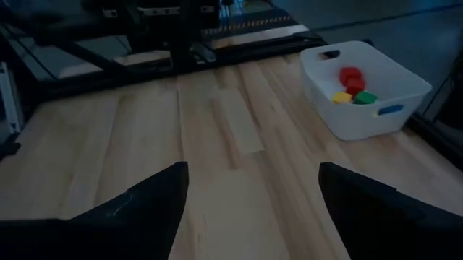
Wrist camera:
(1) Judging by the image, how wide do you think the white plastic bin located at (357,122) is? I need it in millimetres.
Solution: Roughly 214 millimetres
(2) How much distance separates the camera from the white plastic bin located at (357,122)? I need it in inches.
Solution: Roughly 14.0 inches
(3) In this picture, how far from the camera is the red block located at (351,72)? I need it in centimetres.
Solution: Roughly 47.7 centimetres
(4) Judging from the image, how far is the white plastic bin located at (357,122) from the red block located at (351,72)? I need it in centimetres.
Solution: Roughly 17.1 centimetres
